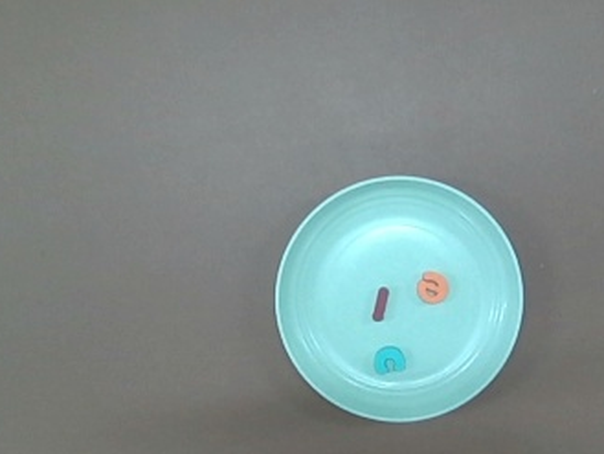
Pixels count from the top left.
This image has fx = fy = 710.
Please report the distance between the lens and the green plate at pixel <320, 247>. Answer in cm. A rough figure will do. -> 58 cm.
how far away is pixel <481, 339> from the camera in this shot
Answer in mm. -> 568 mm.
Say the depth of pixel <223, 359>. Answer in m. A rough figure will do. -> 0.60 m.
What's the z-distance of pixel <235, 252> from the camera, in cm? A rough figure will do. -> 60 cm.
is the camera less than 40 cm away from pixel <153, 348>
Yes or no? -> No.
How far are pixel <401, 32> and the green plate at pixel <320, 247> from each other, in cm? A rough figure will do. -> 18 cm.
